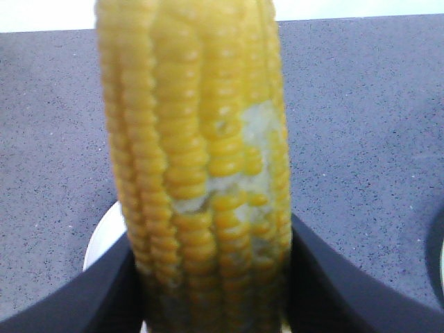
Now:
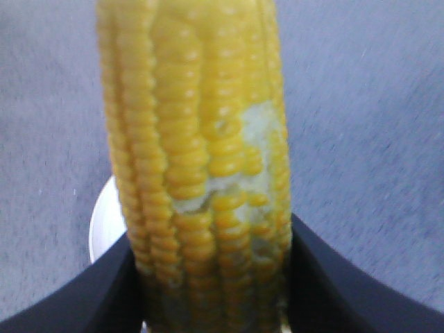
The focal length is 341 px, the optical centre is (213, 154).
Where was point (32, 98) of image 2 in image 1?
[33, 132]
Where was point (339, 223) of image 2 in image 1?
hidden
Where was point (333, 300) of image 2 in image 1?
on the gripper
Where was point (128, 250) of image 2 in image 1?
on the gripper
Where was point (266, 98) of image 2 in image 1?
moved
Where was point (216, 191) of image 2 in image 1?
moved
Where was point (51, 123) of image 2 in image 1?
[50, 157]
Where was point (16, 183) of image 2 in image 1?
[13, 216]
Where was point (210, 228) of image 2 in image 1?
moved
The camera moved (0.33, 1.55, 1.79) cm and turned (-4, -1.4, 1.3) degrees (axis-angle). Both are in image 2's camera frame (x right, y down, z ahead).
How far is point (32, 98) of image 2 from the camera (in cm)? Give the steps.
Same point in image 1: (33, 132)
Lens distortion: small
Without the rotation = (33, 132) rotated by (4, 1.4, -1.3) degrees = (42, 112)
Disparity in y = 112 - 98 = 14 px
Pixels from centre = 112 - 154 = -42 px
Depth = (focal length * move down - pixels from centre * move ahead) / disparity = (341 * 1.55 - (-42) * 1.79) / 14 = (528.55 - (-75.18)) / 14 = 603.73 / 14 = 43.1 cm
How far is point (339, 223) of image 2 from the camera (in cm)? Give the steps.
Same point in image 1: hidden, so can't triangulate
Estimated depth ~ 36.4 cm
